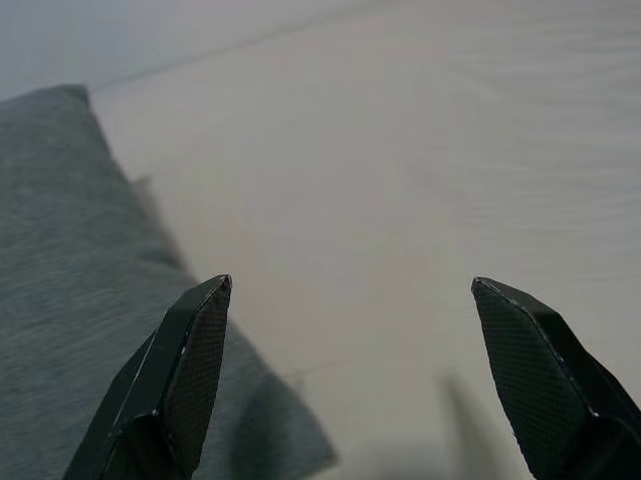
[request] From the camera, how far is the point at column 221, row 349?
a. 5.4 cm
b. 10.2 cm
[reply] b
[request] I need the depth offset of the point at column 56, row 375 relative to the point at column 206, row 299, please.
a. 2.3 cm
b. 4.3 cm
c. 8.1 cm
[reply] b
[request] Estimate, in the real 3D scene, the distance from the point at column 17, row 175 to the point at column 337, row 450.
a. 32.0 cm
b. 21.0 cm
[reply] b
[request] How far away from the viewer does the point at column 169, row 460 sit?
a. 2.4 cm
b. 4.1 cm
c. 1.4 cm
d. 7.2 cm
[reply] d
